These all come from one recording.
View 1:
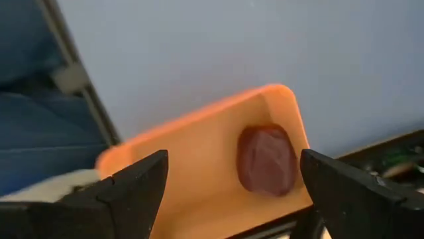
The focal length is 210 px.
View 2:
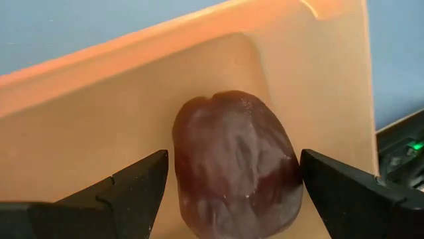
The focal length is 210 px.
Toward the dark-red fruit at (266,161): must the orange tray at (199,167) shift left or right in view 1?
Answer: right
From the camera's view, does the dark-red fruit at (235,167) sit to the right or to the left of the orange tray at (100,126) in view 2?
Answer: right
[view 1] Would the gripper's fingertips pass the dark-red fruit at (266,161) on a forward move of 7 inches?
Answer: yes
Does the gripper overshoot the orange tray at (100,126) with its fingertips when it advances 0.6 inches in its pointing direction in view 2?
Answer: no
